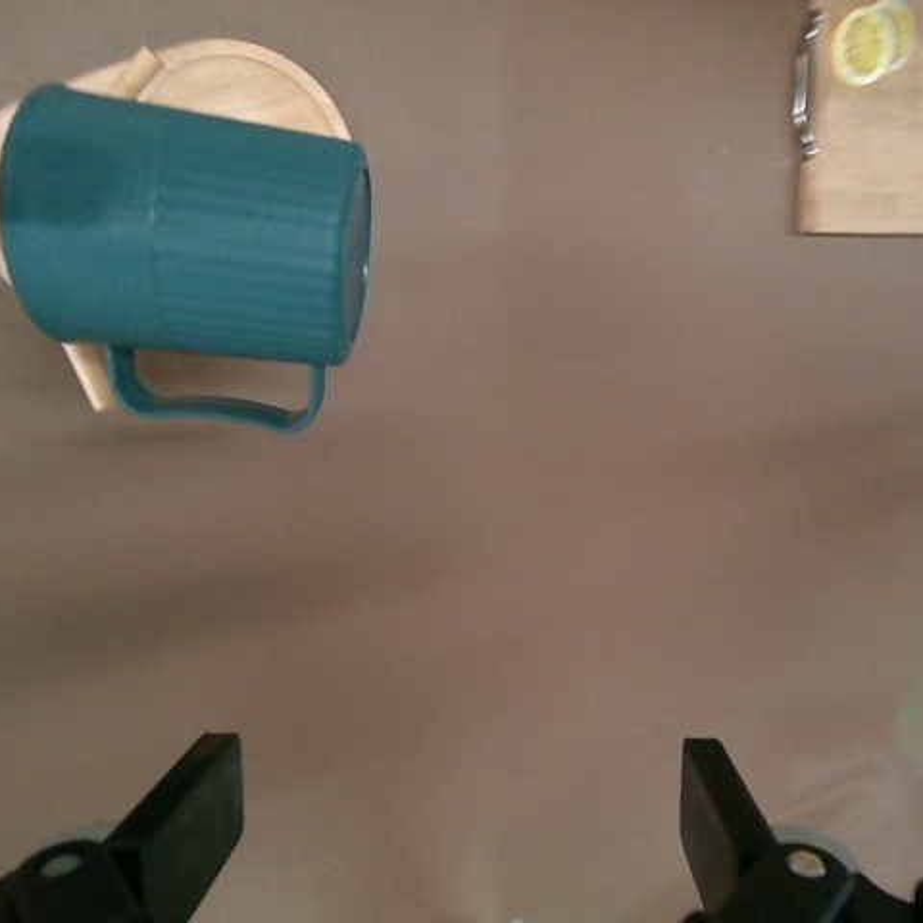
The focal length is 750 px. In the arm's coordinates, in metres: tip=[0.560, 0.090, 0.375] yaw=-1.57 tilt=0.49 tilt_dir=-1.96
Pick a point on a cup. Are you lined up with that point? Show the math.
Cup: pixel (181, 229)
Going straight down, the gripper lands at: (245, 431)
Gap right in the picture ≈ -0.037 m
Gap up in the picture ≈ 0.116 m
Picture right, in the arm's axes = (cos(yaw), sin(yaw)) = (cos(-1.57), sin(-1.57)) = (0.001, -1.000)
Picture up, in the arm's axes = (-sin(yaw), cos(yaw)) = (1.000, 0.001)
Move = gap right × picture right + gap up × picture up = -0.037 × (0.001, -1.000) + 0.116 × (1.000, 0.001) = (0.116, 0.037) m
Goal = tip + move = (0.560, 0.090) + (0.116, 0.037) = (0.676, 0.127) m
Distance to move = √(0.116² + 0.037²) = 0.122 m
Lined up (within 0.02 m)? 0.122 ≥ 0.02, so no
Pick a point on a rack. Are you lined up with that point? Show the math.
Rack: pixel (260, 72)
Going straight down, the gripper lands at: (245, 431)
Gap right in the picture ≈ 0.031 m
Gap up in the picture ≈ 0.219 m
Picture right, in the arm's axes = (cos(yaw), sin(yaw)) = (cos(-1.57), sin(-1.57)) = (0.001, -1.000)
Picture up, in the arm's axes = (-sin(yaw), cos(yaw)) = (1.000, 0.001)
Move = gap right × picture right + gap up × picture up = 0.031 × (0.001, -1.000) + 0.219 × (1.000, 0.001) = (0.219, -0.031) m
Goal = tip + move = (0.560, 0.090) + (0.219, -0.031) = (0.779, 0.059) m
Distance to move = √(0.219² + (-0.031)²) = 0.221 m
Lined up (within 0.02 m)? 0.221 ≥ 0.02, so no
